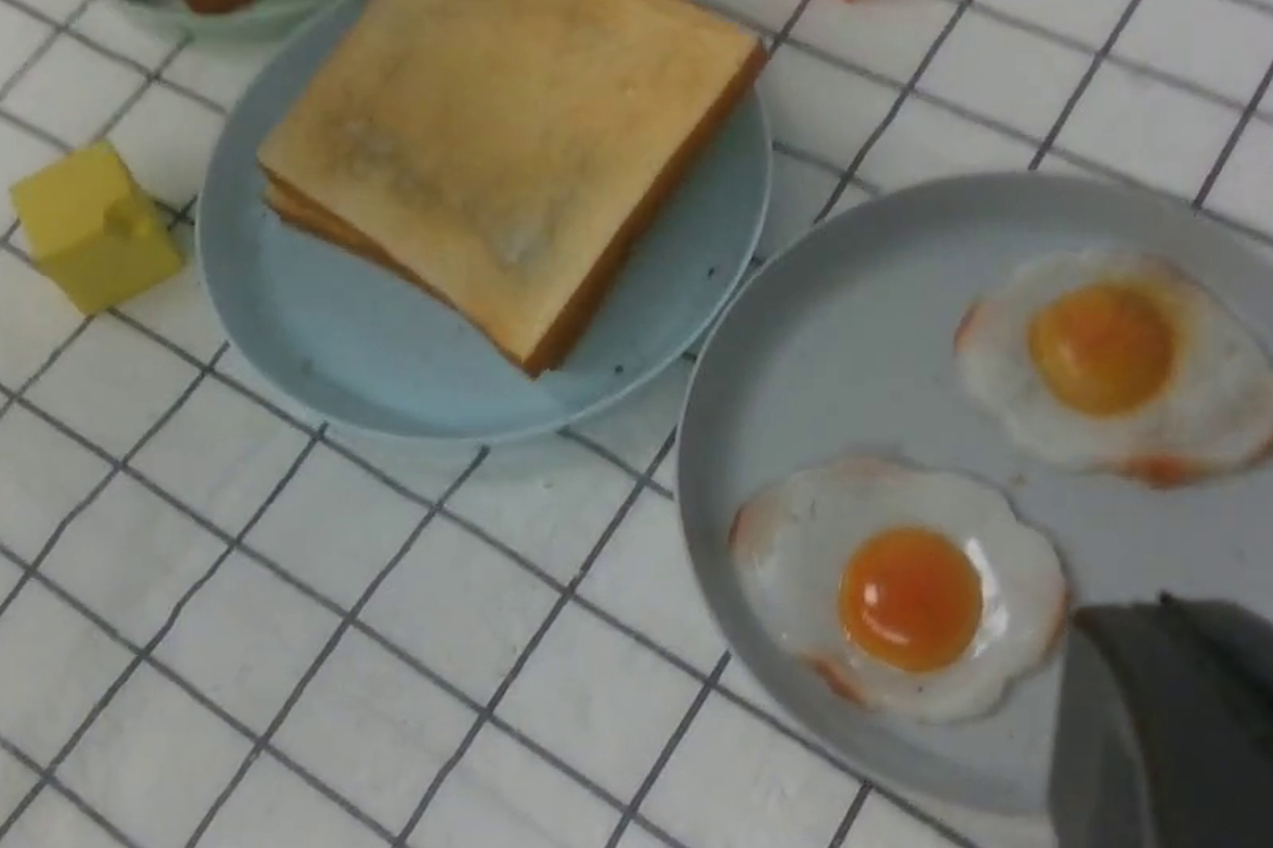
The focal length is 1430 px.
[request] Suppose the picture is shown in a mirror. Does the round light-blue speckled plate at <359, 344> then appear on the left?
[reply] no
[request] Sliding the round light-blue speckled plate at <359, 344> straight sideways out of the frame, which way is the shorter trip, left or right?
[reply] left
